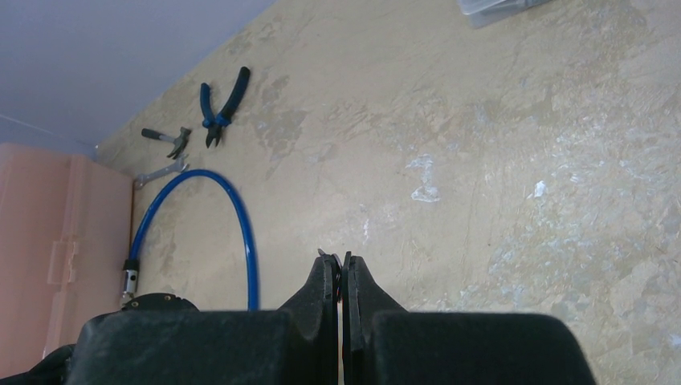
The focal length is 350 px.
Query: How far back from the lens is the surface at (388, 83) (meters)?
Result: 0.453 meters
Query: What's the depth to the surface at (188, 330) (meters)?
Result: 0.033 meters
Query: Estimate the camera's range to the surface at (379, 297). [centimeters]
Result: 9.3 centimeters
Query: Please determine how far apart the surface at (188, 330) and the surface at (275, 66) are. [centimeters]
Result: 60.5 centimeters
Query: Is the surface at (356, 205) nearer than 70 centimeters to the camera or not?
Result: Yep
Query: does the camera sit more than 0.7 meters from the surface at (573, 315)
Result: Nope
